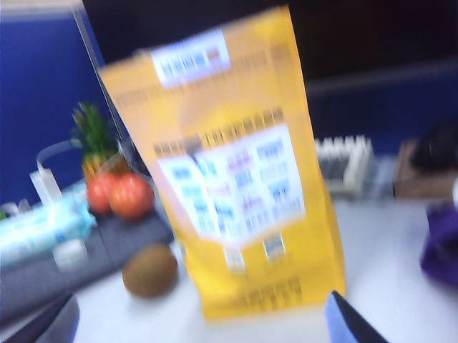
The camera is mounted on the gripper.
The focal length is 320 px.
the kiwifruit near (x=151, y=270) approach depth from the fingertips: 21.8 centimeters.
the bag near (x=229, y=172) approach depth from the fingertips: 16.4 centimeters.
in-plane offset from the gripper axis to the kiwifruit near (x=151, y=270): 9.8 centimeters left, 23.8 centimeters down.
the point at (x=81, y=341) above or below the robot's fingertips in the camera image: Below.
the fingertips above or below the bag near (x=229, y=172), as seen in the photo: Below.
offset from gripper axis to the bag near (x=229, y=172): 0.2 centimeters right, 5.9 centimeters down.
